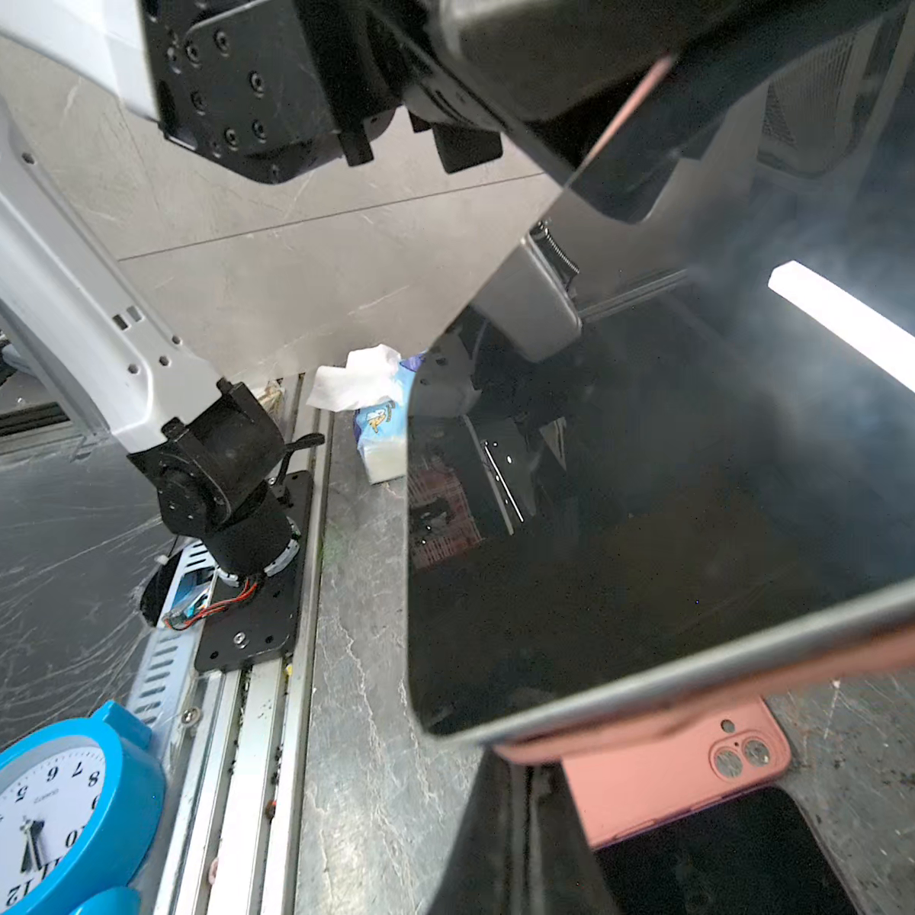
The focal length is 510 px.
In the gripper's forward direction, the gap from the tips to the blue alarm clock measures 0.10 m.
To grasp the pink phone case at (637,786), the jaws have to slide right.
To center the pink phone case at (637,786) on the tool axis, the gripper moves 0.06 m to the right and 0.20 m down.
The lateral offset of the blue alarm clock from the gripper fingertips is 0.27 m to the left.
